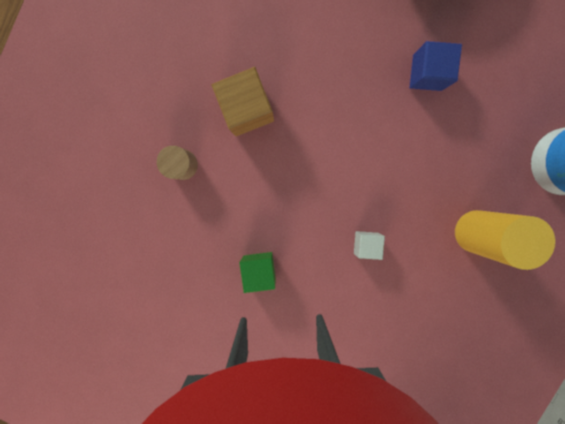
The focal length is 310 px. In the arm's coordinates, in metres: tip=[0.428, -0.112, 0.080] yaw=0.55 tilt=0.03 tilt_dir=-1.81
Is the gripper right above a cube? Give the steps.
Cube: at (258, 272)
Where the gripper would land: (283, 271)
Offset right in the image ~ -0.021 m
Offset up in the image ~ 0.007 m
Image right, in the arm's axes = (cos(yaw), sin(yaw)) = (cos(0.55), sin(0.55)) = (0.853, 0.523)
Image up, in the arm's axes = (-sin(yaw), cos(yaw)) = (-0.523, 0.853)
Move = offset right * image right + offset up * image up = -0.021 * (0.853, 0.523) + 0.007 * (-0.523, 0.853) = (-0.022, -0.005) m
Target = tip + move = (0.428, -0.112) + (-0.022, -0.005) = (0.406, -0.117) m
Distance to move = sqrt((-0.022)**2 + (-0.005)**2) = 0.023 m
Lined up (within 0.02 m)? 0.023 >= 0.02, so no
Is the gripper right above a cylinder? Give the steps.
Cylinder: at (177, 162)
Where the gripper would land: (283, 271)
Offset right in the image ~ -0.083 m
Offset up in the image ~ 0.099 m
Image right, in the arm's axes = (cos(yaw), sin(yaw)) = (cos(0.55), sin(0.55)) = (0.853, 0.523)
Image up, in the arm's axes = (-sin(yaw), cos(yaw)) = (-0.523, 0.853)
Move = offset right * image right + offset up * image up = -0.083 * (0.853, 0.523) + 0.099 * (-0.523, 0.853) = (-0.123, 0.041) m
Target = tip + move = (0.428, -0.112) + (-0.123, 0.041) = (0.305, -0.071) m
Distance to move = sqrt((-0.123)**2 + 0.041**2) = 0.130 m
Lined up (within 0.02 m)? 0.130 >= 0.02, so no
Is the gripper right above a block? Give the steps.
Block: at (243, 102)
Where the gripper would land: (283, 271)
Offset right in the image ~ -0.026 m
Offset up in the image ~ 0.141 m
Image right, in the arm's axes = (cos(yaw), sin(yaw)) = (cos(0.55), sin(0.55)) = (0.853, 0.523)
Image up, in the arm's axes = (-sin(yaw), cos(yaw)) = (-0.523, 0.853)
Move = offset right * image right + offset up * image up = -0.026 * (0.853, 0.523) + 0.141 * (-0.523, 0.853) = (-0.096, 0.107) m
Target = tip + move = (0.428, -0.112) + (-0.096, 0.107) = (0.332, -0.005) m
Distance to move = sqrt((-0.096)**2 + 0.107**2) = 0.144 m
Lined up (within 0.02 m)? 0.144 >= 0.02, so no
